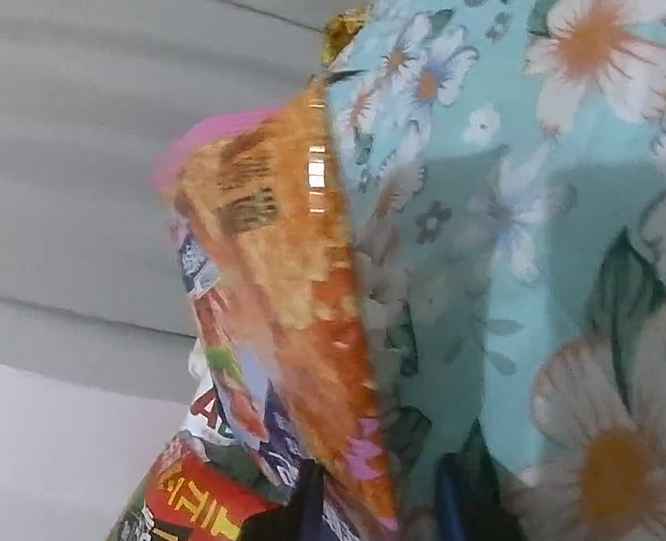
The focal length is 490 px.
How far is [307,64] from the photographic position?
1.05m

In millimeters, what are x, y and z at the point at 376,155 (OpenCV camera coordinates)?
(21, -59, 241)

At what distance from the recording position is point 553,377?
98 millimetres

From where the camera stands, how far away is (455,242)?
0.15 m

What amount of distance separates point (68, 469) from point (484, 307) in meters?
1.44

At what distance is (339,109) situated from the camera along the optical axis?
323 mm

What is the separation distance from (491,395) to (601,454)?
0.04 meters

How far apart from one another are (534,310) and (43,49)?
3.879 feet

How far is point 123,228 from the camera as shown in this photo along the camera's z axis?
118.0cm

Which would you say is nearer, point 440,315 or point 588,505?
point 588,505

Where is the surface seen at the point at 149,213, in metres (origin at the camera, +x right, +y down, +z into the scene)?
(-0.469, -0.158, 1.177)

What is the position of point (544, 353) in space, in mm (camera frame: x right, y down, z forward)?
(49, 18, 103)

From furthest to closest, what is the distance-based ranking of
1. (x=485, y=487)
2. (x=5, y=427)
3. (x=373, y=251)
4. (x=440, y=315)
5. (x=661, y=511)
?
(x=5, y=427)
(x=373, y=251)
(x=440, y=315)
(x=485, y=487)
(x=661, y=511)

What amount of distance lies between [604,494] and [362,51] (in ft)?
1.05

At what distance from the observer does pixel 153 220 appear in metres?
1.19

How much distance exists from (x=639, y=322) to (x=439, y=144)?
0.12 meters

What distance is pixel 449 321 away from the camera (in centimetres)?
14.1

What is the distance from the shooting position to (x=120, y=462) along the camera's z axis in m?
1.22

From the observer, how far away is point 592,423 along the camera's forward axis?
0.08 m

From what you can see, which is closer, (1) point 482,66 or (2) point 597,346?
(2) point 597,346

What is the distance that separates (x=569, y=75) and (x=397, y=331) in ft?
0.34

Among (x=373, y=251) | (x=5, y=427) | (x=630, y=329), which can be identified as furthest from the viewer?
(x=5, y=427)

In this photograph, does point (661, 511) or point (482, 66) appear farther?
point (482, 66)
